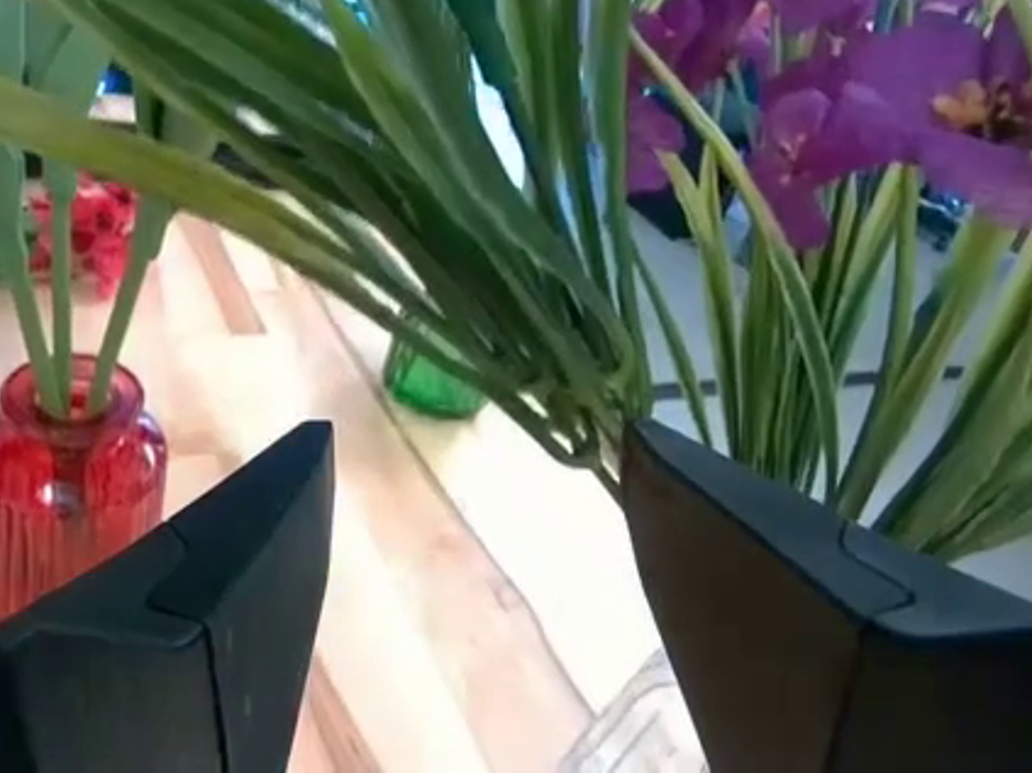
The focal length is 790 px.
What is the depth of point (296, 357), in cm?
47.3
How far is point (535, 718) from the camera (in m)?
0.311
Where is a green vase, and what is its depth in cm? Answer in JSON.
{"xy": [445, 403], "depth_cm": 45.2}
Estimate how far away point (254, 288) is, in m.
0.524
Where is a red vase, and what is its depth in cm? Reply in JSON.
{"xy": [67, 476], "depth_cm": 20.6}
